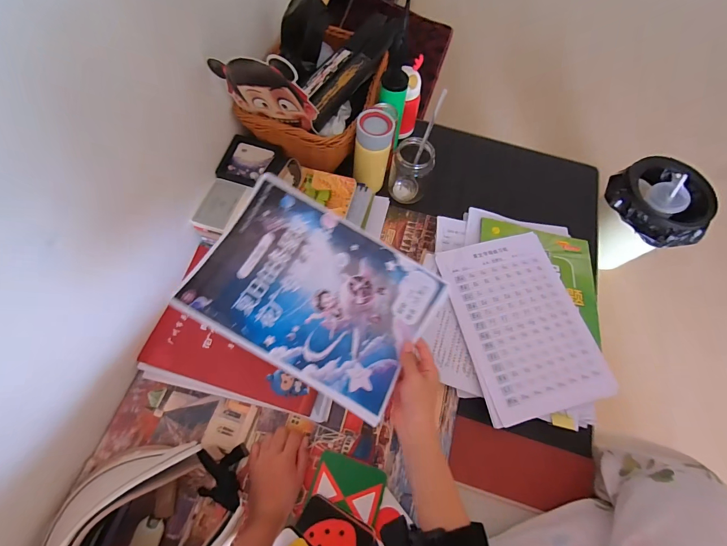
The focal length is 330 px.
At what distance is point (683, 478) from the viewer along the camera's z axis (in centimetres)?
39.5

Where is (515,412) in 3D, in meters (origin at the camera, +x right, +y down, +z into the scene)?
(0.226, 0.208, 0.497)

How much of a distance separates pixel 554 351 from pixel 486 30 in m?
1.691

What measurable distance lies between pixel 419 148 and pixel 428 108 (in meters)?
0.812

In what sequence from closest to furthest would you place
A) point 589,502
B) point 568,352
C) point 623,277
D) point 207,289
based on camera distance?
point 207,289 → point 589,502 → point 568,352 → point 623,277

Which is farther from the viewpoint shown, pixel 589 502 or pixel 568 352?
pixel 568 352

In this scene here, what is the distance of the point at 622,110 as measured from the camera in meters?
1.225

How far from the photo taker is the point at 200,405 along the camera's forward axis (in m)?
0.508

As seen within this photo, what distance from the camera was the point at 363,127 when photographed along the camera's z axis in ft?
1.791

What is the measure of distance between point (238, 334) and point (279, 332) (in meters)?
0.049

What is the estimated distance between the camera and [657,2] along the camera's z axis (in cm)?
113.0

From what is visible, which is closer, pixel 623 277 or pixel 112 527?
pixel 112 527

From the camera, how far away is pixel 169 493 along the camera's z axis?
45.2 centimetres

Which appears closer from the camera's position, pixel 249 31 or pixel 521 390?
pixel 521 390

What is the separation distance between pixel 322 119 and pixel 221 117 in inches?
6.55

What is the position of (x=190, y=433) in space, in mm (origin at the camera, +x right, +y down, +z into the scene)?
(-254, 236, 490)

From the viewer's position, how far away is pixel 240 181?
0.574 metres

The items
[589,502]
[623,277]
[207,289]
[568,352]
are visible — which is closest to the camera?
[207,289]

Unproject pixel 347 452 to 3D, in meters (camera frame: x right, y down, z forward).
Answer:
(-0.023, 0.265, 0.494)

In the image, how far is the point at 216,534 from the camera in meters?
0.394

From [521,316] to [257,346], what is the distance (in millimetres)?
420

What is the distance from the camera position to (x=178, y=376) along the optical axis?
51.5cm

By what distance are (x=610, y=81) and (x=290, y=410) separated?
153.5cm
